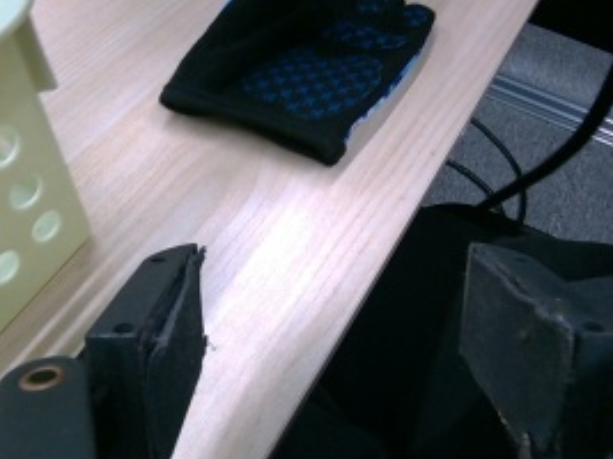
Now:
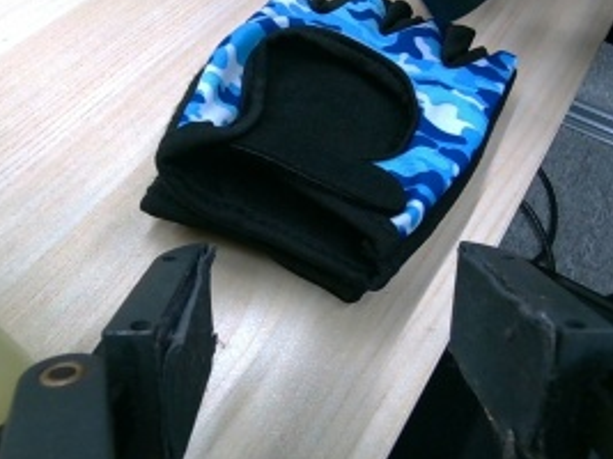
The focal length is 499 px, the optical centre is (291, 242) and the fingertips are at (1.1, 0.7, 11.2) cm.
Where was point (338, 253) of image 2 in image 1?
[315, 132]
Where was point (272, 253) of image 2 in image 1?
[268, 135]
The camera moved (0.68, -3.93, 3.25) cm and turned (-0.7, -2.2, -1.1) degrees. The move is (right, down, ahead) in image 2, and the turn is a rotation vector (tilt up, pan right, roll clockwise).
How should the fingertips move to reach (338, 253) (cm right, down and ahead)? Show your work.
In image 1: (315, 132)
Lens distortion: small
Without the rotation = (315, 132) rotated by (0.7, 2.2, 1.1) degrees = (337, 126)
Disparity in y = 126 − 253 = -127 px
Pixels from centre = 126 − 242 = -116 px
Depth = (focal length × move down − pixels from centre × move ahead) / disparity = (499 × (-3.93) − (-116) × 3.25) / (-127) = (-1961.07 − (-377)) / (-127) = -1584.07 / (-127) = 12.5 cm
Right of the camera = (x − centre x) × depth / focal length = (338 − 291) × 12.5 / 499 = 1.2 cm
Down from the camera = (y − centre y) × depth / focal length = (253 − 242) × 12.5 / 499 = 0.3 cm
From the fingertips = (right, down, depth) − fingertips = (1.2, 0.3, 12.5) − (1.1, 0.7, 11.2) = (0.1, -0.4, 1.3) cm
Is that point where the fingertips would close? maybe
